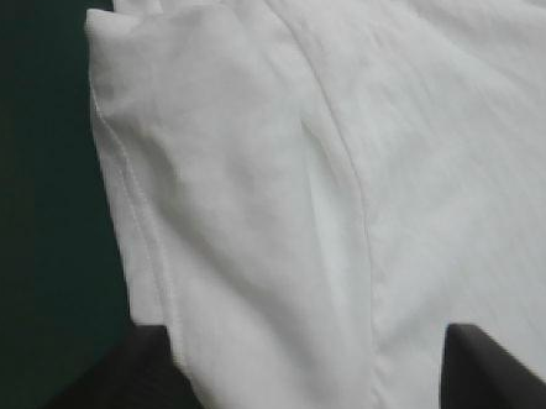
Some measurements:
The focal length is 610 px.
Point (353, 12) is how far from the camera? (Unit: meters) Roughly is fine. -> 0.25 m
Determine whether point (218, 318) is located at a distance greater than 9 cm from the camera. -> yes
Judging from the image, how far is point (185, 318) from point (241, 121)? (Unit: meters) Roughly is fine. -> 0.07 m
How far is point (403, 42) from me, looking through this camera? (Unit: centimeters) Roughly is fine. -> 25 cm
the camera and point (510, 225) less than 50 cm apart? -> yes
